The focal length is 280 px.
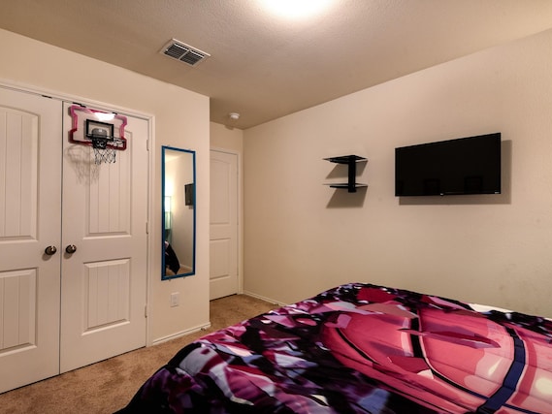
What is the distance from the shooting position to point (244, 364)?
1031 millimetres

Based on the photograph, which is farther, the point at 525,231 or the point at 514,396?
the point at 525,231

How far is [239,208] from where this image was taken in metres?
4.28

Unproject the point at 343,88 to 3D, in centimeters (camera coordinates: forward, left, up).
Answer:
(291, -70, 122)

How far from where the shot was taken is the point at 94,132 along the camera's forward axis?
228 cm

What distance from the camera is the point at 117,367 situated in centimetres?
228

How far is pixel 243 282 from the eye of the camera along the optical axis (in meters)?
4.30

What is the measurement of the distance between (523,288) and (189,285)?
2857mm

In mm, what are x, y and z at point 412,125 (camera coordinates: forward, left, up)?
(2582, -1256, 747)

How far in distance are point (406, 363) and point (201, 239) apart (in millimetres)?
2398

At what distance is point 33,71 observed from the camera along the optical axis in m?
2.10

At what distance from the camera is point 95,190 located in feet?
7.70

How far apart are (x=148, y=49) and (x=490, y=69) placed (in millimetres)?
2665

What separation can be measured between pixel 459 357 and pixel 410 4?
193 centimetres

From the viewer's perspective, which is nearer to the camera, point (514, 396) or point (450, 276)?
point (514, 396)

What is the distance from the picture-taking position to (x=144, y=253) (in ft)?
8.56

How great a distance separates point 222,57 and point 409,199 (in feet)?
6.78

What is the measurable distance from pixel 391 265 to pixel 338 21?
2.10 m

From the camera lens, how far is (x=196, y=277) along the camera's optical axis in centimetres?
301

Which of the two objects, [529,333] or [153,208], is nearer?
[529,333]

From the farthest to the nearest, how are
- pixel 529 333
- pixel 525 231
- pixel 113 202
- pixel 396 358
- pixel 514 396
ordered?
pixel 113 202 > pixel 525 231 > pixel 529 333 > pixel 396 358 > pixel 514 396

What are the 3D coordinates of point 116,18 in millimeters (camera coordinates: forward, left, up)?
(1885, 1060, 1254)

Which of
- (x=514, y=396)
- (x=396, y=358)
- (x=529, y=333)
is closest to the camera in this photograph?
(x=514, y=396)
